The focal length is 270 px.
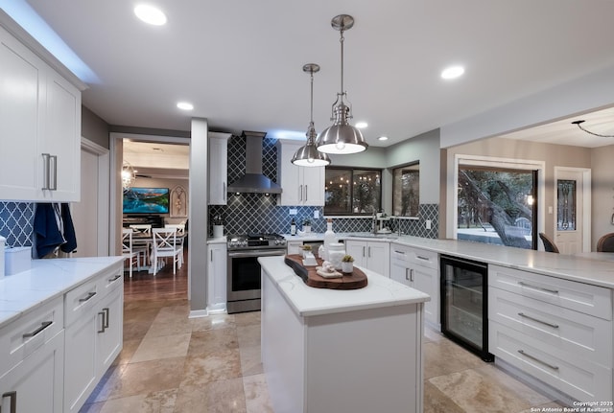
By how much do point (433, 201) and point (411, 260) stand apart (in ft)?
3.19

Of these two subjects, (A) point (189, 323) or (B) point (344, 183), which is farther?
(B) point (344, 183)

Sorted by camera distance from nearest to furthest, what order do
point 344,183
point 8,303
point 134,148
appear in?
point 8,303 → point 344,183 → point 134,148

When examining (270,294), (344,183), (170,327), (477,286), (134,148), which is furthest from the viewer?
(134,148)

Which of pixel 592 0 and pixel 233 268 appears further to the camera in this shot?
pixel 233 268

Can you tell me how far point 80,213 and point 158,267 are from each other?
265 centimetres

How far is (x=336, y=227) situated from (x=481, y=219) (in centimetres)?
226

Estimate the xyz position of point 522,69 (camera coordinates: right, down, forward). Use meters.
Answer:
(1.66, -1.06, 2.06)

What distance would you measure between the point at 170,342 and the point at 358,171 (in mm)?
3714

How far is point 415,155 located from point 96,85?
3948 mm

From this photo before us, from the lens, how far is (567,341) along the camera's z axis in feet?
5.91

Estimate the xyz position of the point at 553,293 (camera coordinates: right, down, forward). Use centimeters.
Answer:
(173, 61, 188)

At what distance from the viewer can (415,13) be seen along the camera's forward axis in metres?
1.50

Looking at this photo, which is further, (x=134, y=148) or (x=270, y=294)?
(x=134, y=148)

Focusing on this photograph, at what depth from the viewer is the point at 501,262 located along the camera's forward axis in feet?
7.29

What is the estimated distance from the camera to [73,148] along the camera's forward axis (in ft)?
7.00

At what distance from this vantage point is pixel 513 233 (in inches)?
172

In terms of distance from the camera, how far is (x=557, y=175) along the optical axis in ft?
14.5

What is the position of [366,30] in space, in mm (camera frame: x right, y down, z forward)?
(360, -1078, 1636)

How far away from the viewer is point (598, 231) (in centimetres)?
465

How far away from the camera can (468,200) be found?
407 cm

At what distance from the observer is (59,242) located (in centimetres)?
229

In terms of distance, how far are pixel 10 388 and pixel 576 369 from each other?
3084 mm
